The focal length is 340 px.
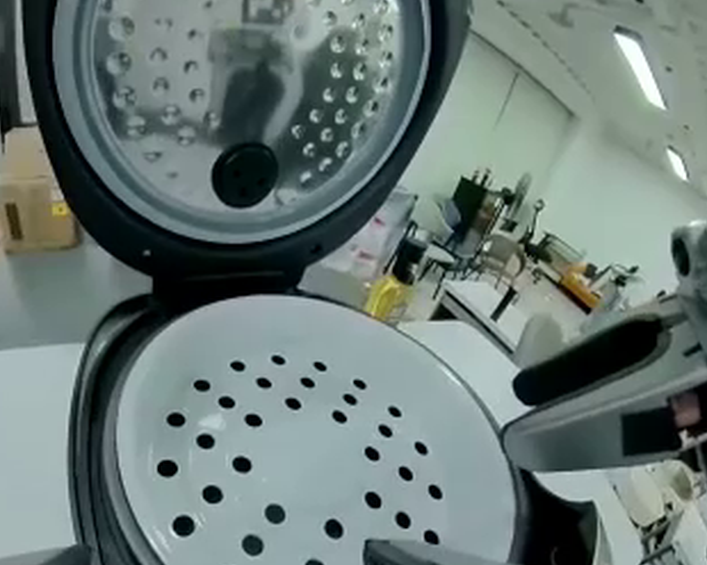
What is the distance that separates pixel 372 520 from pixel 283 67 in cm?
24.3

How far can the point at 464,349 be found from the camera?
2.361 ft

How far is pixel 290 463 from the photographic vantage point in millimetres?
129

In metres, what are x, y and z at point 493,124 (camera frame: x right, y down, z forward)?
(1.739, -1.924, 4.367)

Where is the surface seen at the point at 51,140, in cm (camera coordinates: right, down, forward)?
(-13.3, -8.0, 12.5)

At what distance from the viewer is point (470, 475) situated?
15.2 centimetres

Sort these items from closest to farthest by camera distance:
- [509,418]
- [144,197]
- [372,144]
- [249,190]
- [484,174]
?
[144,197]
[249,190]
[372,144]
[509,418]
[484,174]

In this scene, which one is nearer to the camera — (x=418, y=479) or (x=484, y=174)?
(x=418, y=479)

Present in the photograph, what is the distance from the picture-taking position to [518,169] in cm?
506.1

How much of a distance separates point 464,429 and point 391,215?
3.247 m

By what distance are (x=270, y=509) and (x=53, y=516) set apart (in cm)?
28.3

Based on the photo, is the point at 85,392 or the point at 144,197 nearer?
the point at 85,392

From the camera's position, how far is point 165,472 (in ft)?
0.344

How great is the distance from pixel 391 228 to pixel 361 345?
3.235 metres

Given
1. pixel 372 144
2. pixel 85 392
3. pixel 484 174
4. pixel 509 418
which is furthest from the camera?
pixel 484 174

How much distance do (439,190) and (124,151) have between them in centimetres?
445.2

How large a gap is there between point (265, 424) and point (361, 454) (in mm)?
46

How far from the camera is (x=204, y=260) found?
223 mm

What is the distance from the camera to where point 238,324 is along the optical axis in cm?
15.8

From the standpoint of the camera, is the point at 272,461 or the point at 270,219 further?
the point at 270,219

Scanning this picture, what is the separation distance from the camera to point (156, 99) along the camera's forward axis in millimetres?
162

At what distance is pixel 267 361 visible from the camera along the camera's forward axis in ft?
0.531

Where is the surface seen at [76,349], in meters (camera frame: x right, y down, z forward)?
(-0.367, 0.074, 0.359)
